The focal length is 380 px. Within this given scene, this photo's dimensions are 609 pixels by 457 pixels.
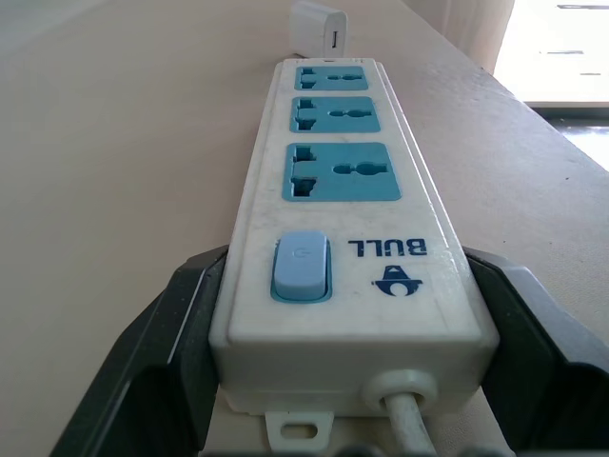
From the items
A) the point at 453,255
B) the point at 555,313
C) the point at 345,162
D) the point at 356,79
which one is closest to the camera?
the point at 555,313

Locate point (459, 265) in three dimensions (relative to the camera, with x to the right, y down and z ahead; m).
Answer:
(0.034, 0.008, 0.083)

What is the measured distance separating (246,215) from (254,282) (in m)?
0.026

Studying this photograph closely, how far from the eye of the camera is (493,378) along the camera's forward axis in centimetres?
7.4

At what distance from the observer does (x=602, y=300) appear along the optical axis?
12.0cm

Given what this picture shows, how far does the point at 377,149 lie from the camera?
12.4cm

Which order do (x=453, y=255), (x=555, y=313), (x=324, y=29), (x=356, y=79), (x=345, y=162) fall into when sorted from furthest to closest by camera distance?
(x=324, y=29), (x=356, y=79), (x=345, y=162), (x=453, y=255), (x=555, y=313)

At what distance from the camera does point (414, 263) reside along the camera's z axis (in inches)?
3.31

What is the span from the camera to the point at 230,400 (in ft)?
0.280

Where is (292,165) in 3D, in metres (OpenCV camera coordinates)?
(-0.004, -0.021, 0.118)

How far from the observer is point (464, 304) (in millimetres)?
75

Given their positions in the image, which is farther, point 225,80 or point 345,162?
point 225,80

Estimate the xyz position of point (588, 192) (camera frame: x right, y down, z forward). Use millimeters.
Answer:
(127, -17, 165)

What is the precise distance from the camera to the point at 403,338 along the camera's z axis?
7.0cm

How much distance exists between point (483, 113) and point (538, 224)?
10.7 cm

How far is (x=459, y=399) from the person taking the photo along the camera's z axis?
8.3 cm

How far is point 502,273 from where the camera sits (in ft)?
0.246

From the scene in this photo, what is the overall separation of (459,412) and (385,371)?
0.030 m

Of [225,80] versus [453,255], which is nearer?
[453,255]

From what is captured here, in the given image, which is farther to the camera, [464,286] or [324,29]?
[324,29]

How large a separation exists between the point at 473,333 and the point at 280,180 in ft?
0.219

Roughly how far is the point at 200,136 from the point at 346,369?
16.0 centimetres

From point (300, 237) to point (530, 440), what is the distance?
2.31 inches
